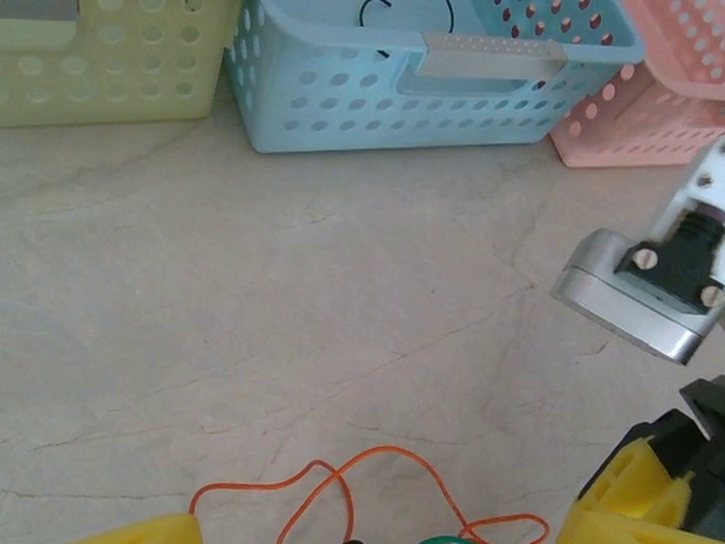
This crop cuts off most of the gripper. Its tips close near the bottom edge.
- the blue basket at (323,82) horizontal side vs hand: Left.
- the blue basket at (323,82) z distance from camera: 23.4 centimeters.
- wrist-cam vertical offset from the tool axis to the blue basket at (323,82): 6.8 centimeters up.
